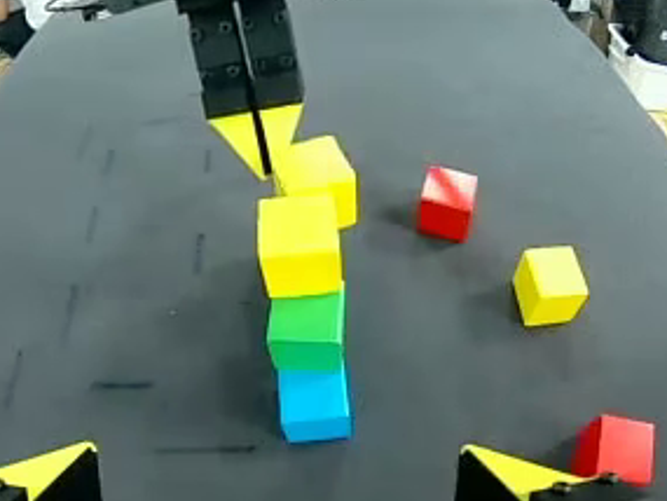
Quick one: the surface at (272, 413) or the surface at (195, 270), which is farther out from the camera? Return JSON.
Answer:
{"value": "surface at (195, 270)"}
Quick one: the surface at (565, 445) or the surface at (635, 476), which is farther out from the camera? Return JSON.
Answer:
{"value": "surface at (565, 445)"}
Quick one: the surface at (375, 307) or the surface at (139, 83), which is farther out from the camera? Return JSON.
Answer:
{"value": "surface at (139, 83)"}
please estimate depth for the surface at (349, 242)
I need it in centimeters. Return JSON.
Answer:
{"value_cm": 29.5}
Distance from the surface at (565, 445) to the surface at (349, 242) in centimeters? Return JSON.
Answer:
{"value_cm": 16.8}
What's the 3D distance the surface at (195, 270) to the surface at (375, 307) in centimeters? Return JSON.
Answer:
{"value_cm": 11.0}
